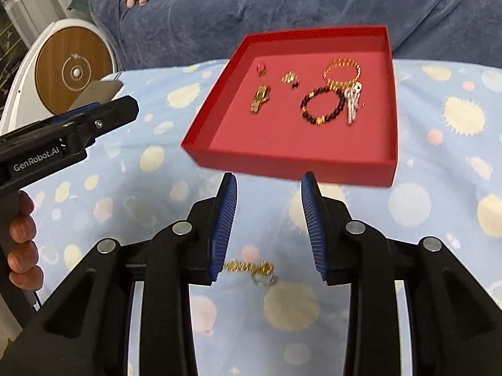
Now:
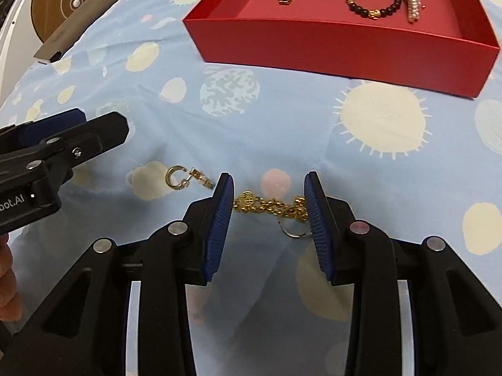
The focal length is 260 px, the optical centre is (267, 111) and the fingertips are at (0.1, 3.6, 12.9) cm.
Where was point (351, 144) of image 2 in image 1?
[294, 229]
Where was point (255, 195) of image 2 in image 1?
[238, 261]
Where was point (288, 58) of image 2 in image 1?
[254, 170]
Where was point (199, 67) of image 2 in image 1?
[196, 172]
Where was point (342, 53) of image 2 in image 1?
[287, 169]
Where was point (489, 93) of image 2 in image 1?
[406, 178]
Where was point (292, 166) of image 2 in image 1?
[259, 244]
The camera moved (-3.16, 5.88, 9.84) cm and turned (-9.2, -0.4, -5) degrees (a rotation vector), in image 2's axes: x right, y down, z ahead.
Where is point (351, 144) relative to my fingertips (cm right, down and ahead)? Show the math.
Same point in image 1: (294, 229)
Lens distortion: small
With the camera's turn undone = (294, 229) rotated by (9.2, 0.4, 5) degrees = (286, 184)
Disparity in x = 286 - 351 = -65 px
Pixels from centre = 286 - 267 = 19 px
Depth = (focal length × move right - pixels from centre × move ahead) / disparity = (260 × (-3.16) - 19 × 9.84) / (-65) = (-821.6 - 186.96) / (-65) = -1008.56 / (-65) = 15.5 cm
Right of the camera ≈ 5.2 cm
Down from the camera ≈ 2.0 cm
From the fingertips = (right, down, depth) - fingertips = (5.2, 2.0, 15.5) - (0.1, 3.6, 12.9) = (5.1, -1.6, 2.6) cm
Would closing now pinch that exact spot? no
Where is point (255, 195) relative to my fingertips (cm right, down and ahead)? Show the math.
Same point in image 1: (238, 261)
Lens distortion: too large to triangulate
Estimated depth ≈ 15.0 cm
Right of the camera ≈ -0.7 cm
Down from the camera ≈ 5.0 cm
From the fingertips = (right, down, depth) - fingertips = (-0.7, 5.0, 15.0) - (0.1, 3.6, 12.9) = (-0.8, 1.4, 2.1) cm
Would closing now pinch that exact spot? no
